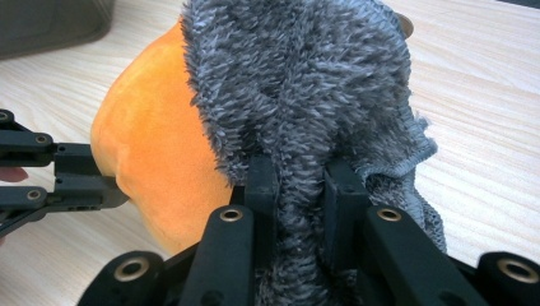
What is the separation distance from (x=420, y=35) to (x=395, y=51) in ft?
0.812

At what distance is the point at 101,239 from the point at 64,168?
2.30 inches

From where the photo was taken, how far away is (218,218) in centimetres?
6.8

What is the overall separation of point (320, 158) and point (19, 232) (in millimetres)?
247

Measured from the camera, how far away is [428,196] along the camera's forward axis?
0.201m

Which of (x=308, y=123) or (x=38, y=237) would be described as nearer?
(x=308, y=123)

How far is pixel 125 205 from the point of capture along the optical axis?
213 millimetres

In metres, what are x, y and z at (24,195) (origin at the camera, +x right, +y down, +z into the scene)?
(-0.120, 0.021, 0.135)

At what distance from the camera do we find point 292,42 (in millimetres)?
90

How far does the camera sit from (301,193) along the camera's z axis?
0.086 meters

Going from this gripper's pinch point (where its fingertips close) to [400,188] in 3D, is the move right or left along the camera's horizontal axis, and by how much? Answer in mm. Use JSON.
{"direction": "right", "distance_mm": 38}

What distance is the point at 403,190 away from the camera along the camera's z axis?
0.320ft

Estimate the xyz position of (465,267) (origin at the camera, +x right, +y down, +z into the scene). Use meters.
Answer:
(0.046, 0.027, 0.065)

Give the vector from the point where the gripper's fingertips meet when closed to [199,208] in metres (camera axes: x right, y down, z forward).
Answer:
(-0.039, 0.018, 0.008)

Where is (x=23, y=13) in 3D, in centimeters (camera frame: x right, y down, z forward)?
(-30.8, -17.4, 34.5)

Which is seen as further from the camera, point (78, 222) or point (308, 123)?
point (78, 222)

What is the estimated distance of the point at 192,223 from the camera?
0.394 ft

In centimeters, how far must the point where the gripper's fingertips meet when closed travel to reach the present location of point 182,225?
5.4

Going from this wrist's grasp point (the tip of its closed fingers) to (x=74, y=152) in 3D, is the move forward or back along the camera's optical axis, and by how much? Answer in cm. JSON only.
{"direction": "forward", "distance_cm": 6.6}

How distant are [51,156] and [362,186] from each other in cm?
19.6

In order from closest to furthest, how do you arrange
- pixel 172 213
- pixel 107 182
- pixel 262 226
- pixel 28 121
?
1. pixel 262 226
2. pixel 172 213
3. pixel 107 182
4. pixel 28 121

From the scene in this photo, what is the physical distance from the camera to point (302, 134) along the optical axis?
0.284 feet

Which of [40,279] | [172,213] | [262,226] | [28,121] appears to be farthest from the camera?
[28,121]

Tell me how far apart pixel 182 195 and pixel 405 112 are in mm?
95

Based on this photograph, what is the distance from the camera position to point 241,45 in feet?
0.288

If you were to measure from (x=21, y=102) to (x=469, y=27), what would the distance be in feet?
1.512

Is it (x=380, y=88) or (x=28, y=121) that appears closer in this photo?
(x=380, y=88)
